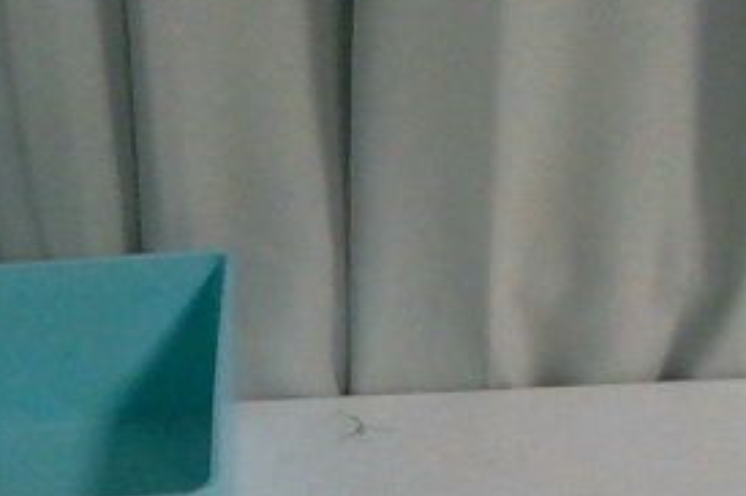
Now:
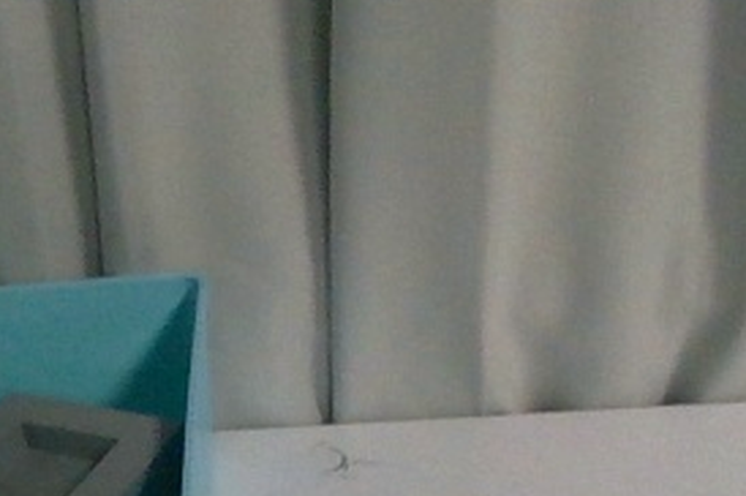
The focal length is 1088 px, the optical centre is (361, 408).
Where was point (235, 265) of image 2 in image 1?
[262, 245]
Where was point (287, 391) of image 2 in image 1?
[307, 364]
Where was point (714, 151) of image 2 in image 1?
[703, 143]
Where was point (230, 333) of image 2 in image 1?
[255, 309]
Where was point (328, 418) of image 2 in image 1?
[345, 390]
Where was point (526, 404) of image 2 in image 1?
[531, 379]
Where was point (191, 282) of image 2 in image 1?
[219, 258]
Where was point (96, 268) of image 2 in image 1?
[135, 247]
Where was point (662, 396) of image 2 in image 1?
[658, 373]
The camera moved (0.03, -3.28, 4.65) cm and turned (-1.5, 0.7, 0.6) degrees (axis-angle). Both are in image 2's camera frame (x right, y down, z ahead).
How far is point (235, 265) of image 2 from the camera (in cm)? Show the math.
Match in image 1: (262, 245)
Lens distortion: small
With the camera's turn undone = (262, 245) rotated by (1.5, -0.7, -0.6) degrees = (246, 217)
Parallax in y = 217 - 265 = -48 px
Pixels from centre = 217 - 408 = -191 px
Depth = (focal length · move down - pixels from centre · move ahead) / parallax = (1088 · (-3.28) - (-191) · 4.65) / (-48) = (-3568.64 - (-888.15)) / (-48) = -2680.49 / (-48) = 55.8 cm
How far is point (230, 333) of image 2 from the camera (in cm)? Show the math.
Match in image 1: (255, 309)
Lens distortion: small
With the camera's turn undone = (255, 309) rotated by (1.5, -0.7, -0.6) degrees = (240, 281)
Parallax in y = 281 - 333 = -52 px
Pixels from centre = 281 - 408 = -127 px
Depth = (focal length · move down - pixels from centre · move ahead) / parallax = (1088 · (-3.28) - (-127) · 4.65) / (-52) = (-3568.64 - (-590.55)) / (-52) = -2978.09 / (-52) = 57.3 cm
